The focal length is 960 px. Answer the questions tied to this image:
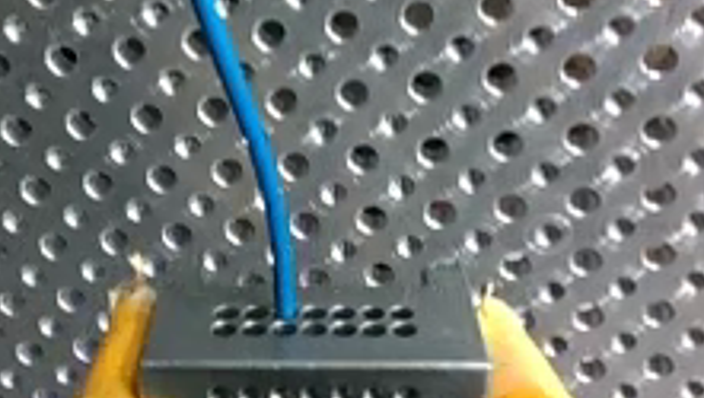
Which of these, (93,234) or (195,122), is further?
(93,234)

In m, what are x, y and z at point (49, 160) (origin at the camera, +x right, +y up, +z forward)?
(-0.090, 0.011, 0.282)

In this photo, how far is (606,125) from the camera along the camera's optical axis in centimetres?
26.4

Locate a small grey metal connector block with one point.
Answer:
(316, 386)

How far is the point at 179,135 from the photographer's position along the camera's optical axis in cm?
27.4

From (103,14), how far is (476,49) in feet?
0.33

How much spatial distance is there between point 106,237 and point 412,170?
9.7 centimetres

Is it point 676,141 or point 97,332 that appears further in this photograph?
point 97,332

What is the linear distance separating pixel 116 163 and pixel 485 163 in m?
0.11

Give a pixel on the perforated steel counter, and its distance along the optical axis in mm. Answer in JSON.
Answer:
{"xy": [702, 103], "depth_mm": 259}

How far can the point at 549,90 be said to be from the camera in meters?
0.26

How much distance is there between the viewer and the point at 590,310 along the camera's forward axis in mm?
295

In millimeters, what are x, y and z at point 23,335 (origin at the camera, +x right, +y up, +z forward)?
(-108, -45, 312)

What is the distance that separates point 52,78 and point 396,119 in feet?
0.32

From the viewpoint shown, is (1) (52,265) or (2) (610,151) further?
(1) (52,265)

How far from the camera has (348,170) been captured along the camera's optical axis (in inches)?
10.82

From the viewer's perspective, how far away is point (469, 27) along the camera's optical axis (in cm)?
25.3

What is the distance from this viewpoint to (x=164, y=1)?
10.05 inches

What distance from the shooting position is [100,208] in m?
0.29

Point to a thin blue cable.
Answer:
(237, 84)
